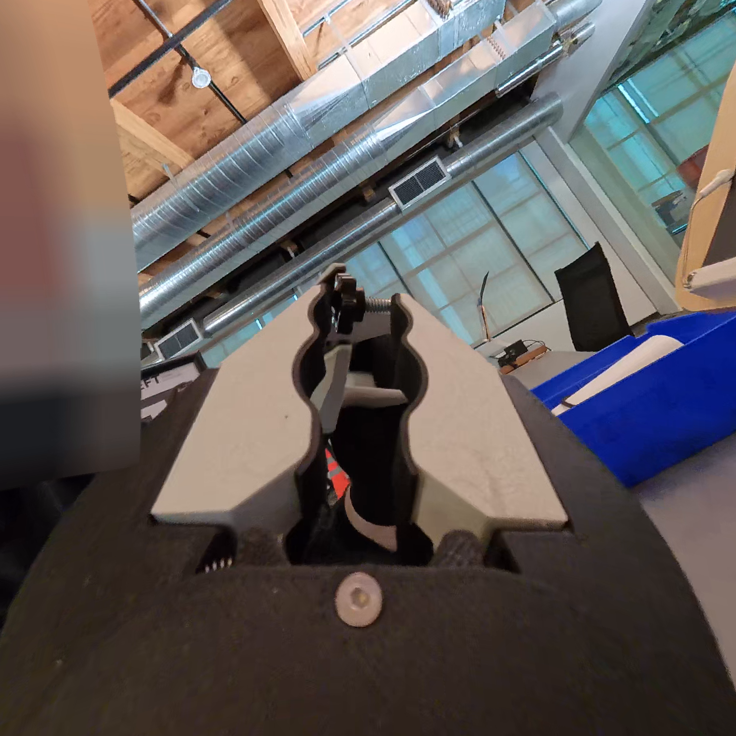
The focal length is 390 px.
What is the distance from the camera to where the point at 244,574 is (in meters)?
0.054

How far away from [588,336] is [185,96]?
3117mm

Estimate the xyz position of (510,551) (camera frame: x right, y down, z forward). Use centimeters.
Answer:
(2.1, 2.7, 6.3)

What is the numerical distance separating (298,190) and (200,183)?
3.048 ft

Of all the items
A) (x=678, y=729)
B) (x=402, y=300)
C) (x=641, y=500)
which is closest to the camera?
(x=678, y=729)

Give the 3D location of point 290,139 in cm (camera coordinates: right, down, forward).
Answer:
(-58.9, -171.9, 275.0)

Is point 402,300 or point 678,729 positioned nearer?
point 678,729

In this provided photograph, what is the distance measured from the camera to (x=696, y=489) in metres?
0.373

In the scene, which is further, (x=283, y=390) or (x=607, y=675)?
(x=283, y=390)

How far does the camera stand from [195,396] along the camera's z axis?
86 millimetres

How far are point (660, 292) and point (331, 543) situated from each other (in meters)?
5.381

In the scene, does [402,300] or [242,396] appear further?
[402,300]

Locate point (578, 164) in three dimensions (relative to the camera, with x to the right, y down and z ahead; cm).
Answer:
(253.0, -247.6, 456.3)

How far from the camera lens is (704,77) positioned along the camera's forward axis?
4.206m

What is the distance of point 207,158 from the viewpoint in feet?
8.933

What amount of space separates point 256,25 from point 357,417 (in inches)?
130.46

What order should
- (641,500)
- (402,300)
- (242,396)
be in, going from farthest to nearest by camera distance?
(641,500), (402,300), (242,396)

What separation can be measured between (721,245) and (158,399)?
0.933 metres

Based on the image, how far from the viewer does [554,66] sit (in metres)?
3.990

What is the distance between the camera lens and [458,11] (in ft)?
7.943

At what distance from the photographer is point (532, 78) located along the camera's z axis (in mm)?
4397

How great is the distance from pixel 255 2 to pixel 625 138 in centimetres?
435.0

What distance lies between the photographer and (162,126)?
9.188ft
